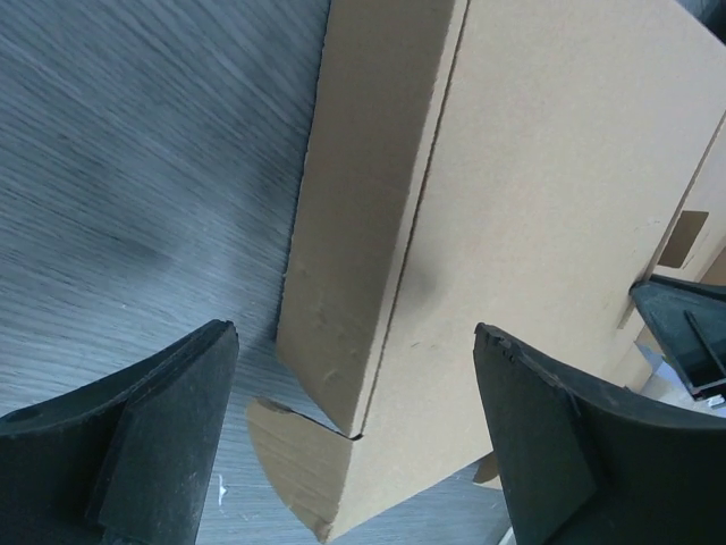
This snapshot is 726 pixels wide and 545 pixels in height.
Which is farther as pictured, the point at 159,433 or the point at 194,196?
the point at 194,196

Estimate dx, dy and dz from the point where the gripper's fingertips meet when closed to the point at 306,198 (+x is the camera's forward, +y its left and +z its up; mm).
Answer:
(25, 19, 48)

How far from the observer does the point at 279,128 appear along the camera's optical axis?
16.7cm

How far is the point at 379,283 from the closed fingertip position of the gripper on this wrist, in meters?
0.02

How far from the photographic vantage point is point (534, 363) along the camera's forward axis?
10.2cm

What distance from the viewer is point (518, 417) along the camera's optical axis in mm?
106

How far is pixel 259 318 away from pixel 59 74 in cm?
11.5

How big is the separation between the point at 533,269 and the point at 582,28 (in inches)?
3.77

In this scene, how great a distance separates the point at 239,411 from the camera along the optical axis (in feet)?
0.71

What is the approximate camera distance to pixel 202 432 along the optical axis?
0.379ft

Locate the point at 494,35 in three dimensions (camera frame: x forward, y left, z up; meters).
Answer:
(0.124, -0.037, 0.067)

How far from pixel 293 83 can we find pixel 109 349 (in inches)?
4.68

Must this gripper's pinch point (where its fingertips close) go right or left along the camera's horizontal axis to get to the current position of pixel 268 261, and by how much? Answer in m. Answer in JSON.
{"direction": "left", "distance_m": 0.037}

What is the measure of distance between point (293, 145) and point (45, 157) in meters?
0.08

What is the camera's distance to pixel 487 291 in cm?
18.1

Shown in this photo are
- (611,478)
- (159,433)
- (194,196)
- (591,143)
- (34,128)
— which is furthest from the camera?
(591,143)

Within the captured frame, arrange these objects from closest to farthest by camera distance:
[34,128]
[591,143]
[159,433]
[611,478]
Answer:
[611,478], [159,433], [34,128], [591,143]

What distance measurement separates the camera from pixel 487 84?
13.1cm

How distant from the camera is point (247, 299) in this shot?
0.629 feet

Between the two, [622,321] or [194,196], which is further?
[622,321]

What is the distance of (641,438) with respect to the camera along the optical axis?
2.38 inches

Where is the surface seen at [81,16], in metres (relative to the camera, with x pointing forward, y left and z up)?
(0.118, 0.076, 0.069)

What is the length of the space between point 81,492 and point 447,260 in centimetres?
12.0

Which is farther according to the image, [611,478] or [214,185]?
[214,185]

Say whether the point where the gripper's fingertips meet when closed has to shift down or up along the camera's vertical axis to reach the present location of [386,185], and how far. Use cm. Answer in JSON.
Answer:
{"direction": "up", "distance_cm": 4.5}

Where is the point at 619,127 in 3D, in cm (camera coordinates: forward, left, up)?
(19.6, -11.4, 6.5)

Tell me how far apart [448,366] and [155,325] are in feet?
0.39
